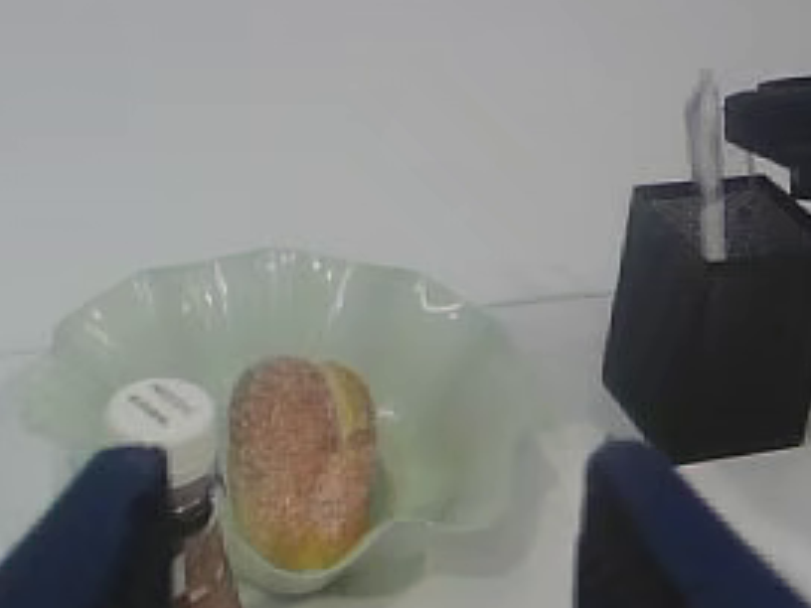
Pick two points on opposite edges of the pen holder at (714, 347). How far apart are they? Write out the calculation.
Actual span ≈ 13.4 cm
Edge pixels: (699, 460), (747, 178)
Span in pixels = √((747 - 699)² + (460 - 178)²) = 286 px
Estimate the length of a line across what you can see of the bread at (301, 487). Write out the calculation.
Actual span ≈ 8.9 cm
Edge pixels: (301, 359), (301, 570)
Span in pixels = 570 - 359 = 211 px
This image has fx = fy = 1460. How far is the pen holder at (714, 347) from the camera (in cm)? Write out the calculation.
Distance from the camera = focal length · actual span / span in pixels = 1460 · 13.4 / 286 = 68.4 cm
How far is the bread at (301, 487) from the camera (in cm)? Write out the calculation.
Distance from the camera = focal length · actual span / span in pixels = 1460 · 8.9 / 211 = 61.6 cm
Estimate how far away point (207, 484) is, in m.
0.419
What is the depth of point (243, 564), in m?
0.574
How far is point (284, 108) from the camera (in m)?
1.002
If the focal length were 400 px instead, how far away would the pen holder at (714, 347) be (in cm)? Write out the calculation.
Distance from the camera = focal length · actual span / span in pixels = 400 · 13.4 / 286 = 18.7 cm
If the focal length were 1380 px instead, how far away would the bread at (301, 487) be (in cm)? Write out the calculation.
Distance from the camera = focal length · actual span / span in pixels = 1380 · 8.9 / 211 = 58.2 cm
